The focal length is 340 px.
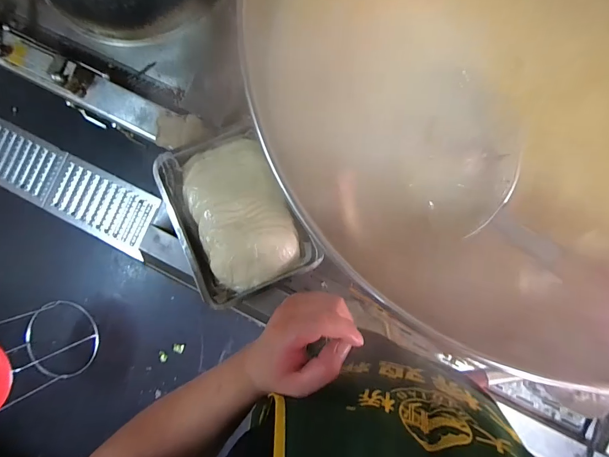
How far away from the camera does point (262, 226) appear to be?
0.681 m

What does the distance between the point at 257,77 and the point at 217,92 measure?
207mm

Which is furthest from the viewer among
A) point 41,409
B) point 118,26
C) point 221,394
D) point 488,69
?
point 41,409

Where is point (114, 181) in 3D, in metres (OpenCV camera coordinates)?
(-0.925, -0.228, 1.604)

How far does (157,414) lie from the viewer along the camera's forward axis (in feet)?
1.303

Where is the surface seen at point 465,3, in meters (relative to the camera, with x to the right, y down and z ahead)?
(0.258, -0.364, 0.559)

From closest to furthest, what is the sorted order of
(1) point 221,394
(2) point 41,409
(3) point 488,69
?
1. (1) point 221,394
2. (3) point 488,69
3. (2) point 41,409

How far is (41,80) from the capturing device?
2.472ft

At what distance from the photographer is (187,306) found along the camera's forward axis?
1566 millimetres

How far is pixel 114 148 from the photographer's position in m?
1.572

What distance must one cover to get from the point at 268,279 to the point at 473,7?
597 millimetres

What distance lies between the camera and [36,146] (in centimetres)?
162.5

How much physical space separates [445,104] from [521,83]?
122mm

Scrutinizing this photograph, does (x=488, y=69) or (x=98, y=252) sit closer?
(x=488, y=69)

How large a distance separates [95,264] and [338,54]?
162.2 centimetres

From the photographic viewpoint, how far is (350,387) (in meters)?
0.358

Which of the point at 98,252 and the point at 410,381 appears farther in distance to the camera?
the point at 98,252

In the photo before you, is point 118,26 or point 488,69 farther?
point 118,26

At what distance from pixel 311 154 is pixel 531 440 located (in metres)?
0.722

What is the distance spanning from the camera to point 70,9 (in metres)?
0.803

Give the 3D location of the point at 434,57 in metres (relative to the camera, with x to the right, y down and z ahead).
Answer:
(0.210, -0.281, 0.566)

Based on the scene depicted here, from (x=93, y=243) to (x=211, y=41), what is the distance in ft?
4.521

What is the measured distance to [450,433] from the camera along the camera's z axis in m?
0.308
